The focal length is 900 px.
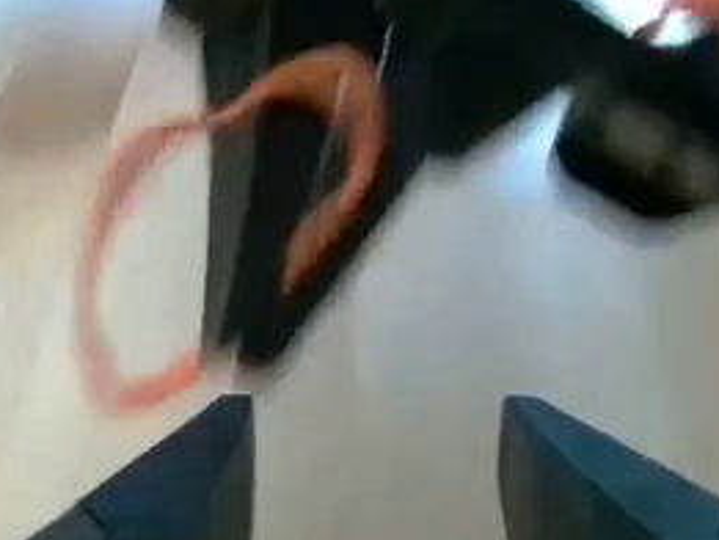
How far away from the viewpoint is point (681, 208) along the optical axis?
0.670 feet

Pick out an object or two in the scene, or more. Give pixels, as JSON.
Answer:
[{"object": "orange rubber band", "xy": [136, 254]}]

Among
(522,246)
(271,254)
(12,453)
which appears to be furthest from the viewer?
(522,246)

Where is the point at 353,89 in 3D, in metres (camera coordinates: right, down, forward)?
(-0.001, -0.028, 0.138)

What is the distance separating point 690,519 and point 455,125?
0.278ft

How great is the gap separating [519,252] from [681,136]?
0.117 meters

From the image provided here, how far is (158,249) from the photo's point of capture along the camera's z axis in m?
0.283

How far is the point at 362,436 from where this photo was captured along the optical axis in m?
0.238

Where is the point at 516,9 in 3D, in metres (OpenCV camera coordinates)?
(0.025, -0.042, 0.147)

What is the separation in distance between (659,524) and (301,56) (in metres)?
0.092

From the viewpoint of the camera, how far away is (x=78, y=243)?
28.0 centimetres

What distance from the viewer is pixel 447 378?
0.257 metres

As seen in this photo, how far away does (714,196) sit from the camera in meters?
0.200

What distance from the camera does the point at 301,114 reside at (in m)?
0.136

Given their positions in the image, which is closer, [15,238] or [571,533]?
[571,533]

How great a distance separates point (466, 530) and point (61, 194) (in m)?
0.173

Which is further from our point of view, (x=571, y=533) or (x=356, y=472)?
(x=356, y=472)

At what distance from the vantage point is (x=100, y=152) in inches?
12.44
